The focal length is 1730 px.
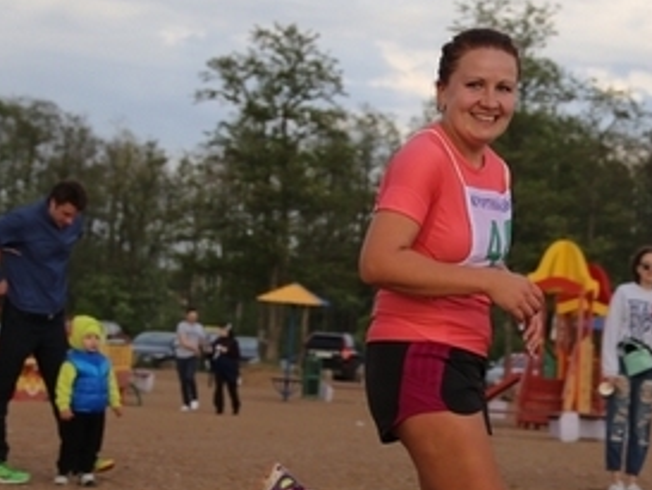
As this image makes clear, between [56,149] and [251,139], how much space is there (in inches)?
909

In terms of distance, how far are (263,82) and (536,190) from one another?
9978 millimetres

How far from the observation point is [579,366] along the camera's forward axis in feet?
84.4

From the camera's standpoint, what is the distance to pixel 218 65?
57.7 metres

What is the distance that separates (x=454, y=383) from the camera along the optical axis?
14.9 ft

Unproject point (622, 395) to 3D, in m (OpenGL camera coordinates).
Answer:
(2.16, -1.10, -12.48)

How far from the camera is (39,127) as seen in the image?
79.1 m

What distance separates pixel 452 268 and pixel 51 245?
729 centimetres

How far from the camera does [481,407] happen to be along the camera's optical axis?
465cm

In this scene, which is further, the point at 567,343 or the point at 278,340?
the point at 278,340

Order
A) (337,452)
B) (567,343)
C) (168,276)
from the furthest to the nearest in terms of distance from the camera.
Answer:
(168,276)
(567,343)
(337,452)

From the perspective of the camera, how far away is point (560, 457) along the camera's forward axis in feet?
60.0

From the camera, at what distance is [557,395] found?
27.2 m

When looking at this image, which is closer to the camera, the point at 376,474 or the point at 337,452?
the point at 376,474

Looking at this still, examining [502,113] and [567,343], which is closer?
[502,113]

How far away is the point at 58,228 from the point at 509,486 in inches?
167

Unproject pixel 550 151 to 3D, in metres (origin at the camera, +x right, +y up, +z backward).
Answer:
(7.33, 3.05, -56.33)

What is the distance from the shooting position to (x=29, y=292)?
11.3m

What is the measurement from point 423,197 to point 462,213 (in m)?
0.13

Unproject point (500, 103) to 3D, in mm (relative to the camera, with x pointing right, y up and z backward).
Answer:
(473, 383, -4687)

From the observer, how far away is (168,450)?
16454mm

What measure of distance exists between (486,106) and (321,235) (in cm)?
5569

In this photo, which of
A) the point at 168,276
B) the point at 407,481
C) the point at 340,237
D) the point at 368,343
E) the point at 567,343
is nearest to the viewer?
the point at 368,343
